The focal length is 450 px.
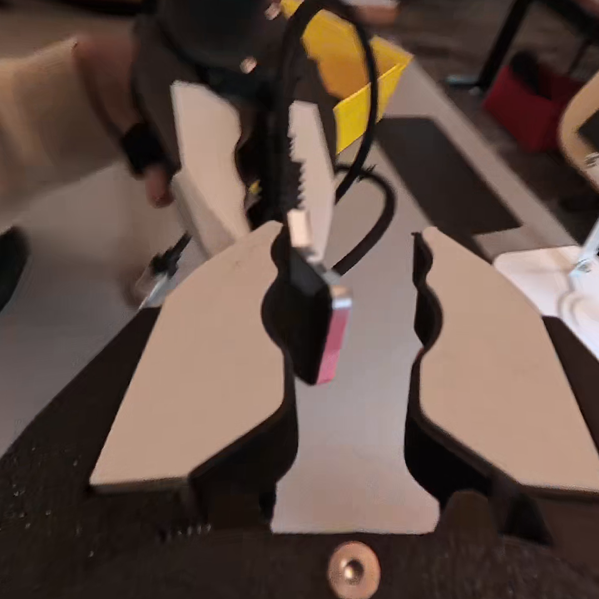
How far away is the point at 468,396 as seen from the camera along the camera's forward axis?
0.074 metres

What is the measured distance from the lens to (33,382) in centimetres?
35.8

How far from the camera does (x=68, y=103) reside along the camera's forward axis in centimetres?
27.1

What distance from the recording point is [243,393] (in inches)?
3.07

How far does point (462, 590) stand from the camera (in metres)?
0.049

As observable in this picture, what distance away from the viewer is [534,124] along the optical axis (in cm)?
194.9

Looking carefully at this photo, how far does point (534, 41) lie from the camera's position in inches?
118.80

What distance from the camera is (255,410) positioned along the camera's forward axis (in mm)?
75

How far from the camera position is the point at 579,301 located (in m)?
0.474
